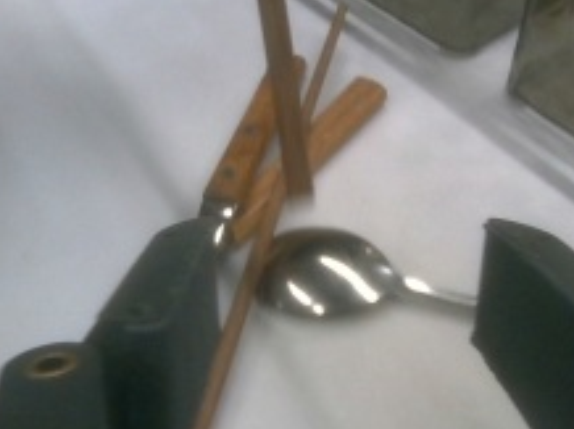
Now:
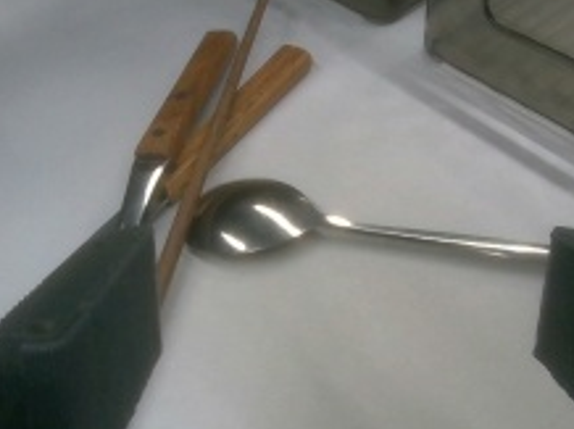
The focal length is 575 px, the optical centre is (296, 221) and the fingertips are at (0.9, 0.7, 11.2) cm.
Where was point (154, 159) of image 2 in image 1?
[223, 201]
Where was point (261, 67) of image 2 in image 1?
[334, 100]
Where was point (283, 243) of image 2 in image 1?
[357, 307]
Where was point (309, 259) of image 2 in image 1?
[384, 325]
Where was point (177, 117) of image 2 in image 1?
[247, 155]
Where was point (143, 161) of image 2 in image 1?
[212, 204]
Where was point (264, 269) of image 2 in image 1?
[336, 333]
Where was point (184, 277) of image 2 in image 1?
[252, 334]
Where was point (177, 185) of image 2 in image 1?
[247, 227]
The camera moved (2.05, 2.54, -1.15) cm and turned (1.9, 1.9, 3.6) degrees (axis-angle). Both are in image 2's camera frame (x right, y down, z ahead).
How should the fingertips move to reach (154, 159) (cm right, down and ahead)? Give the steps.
Match in image 1: (223, 201)
Lens distortion: small
Without the rotation = (223, 201) rotated by (-1.9, -1.9, -3.6) degrees = (203, 225)
Shift in y = 225 - 159 = 66 px
Pixels from centre = 225 - 221 = 4 px
Depth = (focal length × move down - pixels from centre × move ahead) / shift = (575 × 2.54 - 4 × (-1.15)) / 66 = (1460.5 - (-4.6)) / 66 = 1465.1 / 66 = 22.2 cm
Right of the camera = (x - centre x) × depth / focal length = (154 - 296) × 22.2 / 575 = -5.5 cm
Down from the camera = (y - centre y) × depth / focal length = (159 - 221) × 22.2 / 575 = -2.4 cm
From the fingertips = (right, down, depth) - fingertips = (-5.5, -2.4, 22.2) - (0.9, 0.7, 11.2) = (-6.4, -3.1, 11.0) cm
Between the fingers? no
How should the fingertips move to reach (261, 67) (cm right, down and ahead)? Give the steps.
Match in image 1: (334, 100)
Lens distortion: small
Without the rotation = (334, 100) rotated by (-1.9, -1.9, -3.6) degrees = (308, 118)
Shift in y = 118 - 67 = 51 px
Pixels from centre = 118 - 221 = -103 px
Depth = (focal length × move down - pixels from centre × move ahead) / shift = (575 × 2.54 - (-103) × (-1.15)) / 51 = (1460.5 - 118.45) / 51 = 1342.05 / 51 = 26.3 cm
Right of the camera = (x - centre x) × depth / focal length = (261 - 296) × 26.3 / 575 = -1.6 cm
Down from the camera = (y - centre y) × depth / focal length = (67 - 221) × 26.3 / 575 = -7.0 cm
From the fingertips = (right, down, depth) - fingertips = (-1.6, -7.0, 26.3) - (0.9, 0.7, 11.2) = (-2.5, -7.7, 15.1) cm
Between the fingers? no
